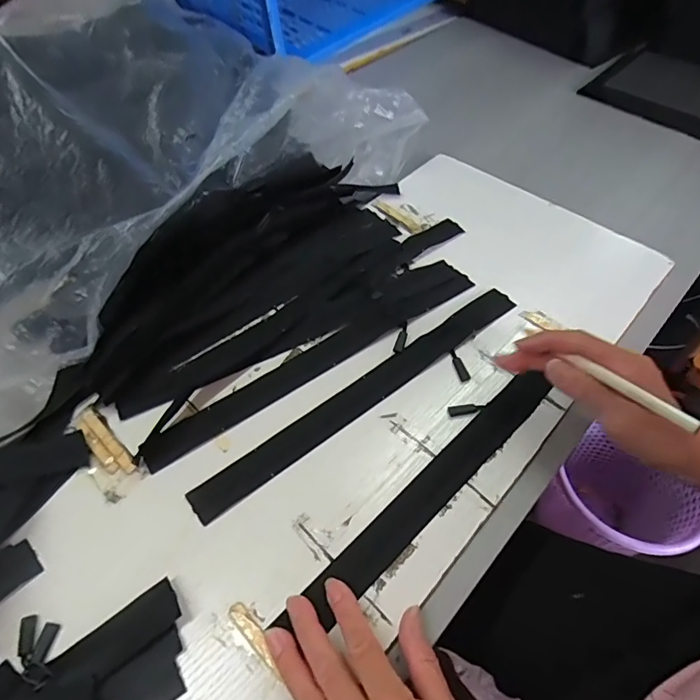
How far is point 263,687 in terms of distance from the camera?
0.308 metres

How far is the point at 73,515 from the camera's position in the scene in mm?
369

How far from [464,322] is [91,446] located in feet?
1.141

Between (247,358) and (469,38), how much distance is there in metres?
0.774

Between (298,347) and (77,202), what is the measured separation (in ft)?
0.835

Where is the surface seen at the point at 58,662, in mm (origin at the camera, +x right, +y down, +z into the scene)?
(-183, 197, 307)

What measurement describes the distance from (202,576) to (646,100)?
821 millimetres

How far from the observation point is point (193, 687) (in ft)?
1.008

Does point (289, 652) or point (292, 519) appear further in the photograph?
point (292, 519)

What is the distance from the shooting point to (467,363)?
1.468ft

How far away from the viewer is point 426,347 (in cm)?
46.0

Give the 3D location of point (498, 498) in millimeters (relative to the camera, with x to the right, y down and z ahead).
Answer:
(116, 116, 380)

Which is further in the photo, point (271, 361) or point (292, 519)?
point (271, 361)

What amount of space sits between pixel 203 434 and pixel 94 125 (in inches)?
13.39

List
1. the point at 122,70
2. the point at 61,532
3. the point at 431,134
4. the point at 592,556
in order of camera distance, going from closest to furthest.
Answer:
the point at 61,532 < the point at 592,556 < the point at 122,70 < the point at 431,134

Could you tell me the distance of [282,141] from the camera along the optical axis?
1.763 ft

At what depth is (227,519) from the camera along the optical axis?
369 mm

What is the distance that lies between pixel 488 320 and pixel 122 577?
0.375 metres

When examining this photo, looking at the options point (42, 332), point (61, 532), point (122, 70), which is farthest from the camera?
point (122, 70)

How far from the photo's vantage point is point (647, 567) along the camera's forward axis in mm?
459

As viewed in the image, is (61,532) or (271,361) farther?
(271,361)

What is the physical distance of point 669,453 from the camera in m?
0.339

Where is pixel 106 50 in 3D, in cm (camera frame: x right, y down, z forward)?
(-28.6, -35.1, 57.2)
